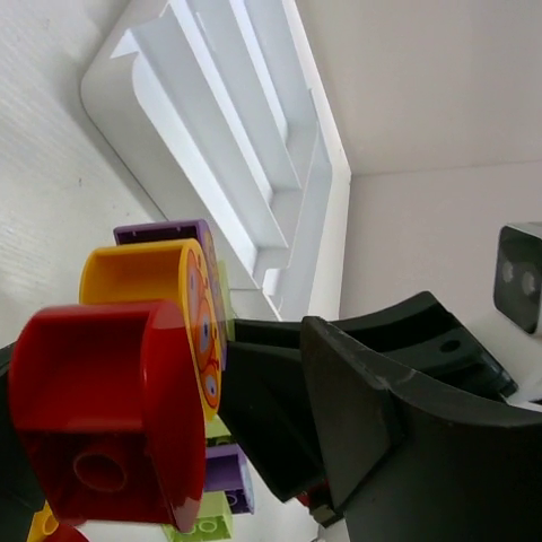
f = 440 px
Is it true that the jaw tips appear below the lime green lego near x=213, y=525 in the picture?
no
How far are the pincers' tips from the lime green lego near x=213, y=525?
23.8 cm
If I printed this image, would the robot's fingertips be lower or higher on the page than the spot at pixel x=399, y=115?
lower
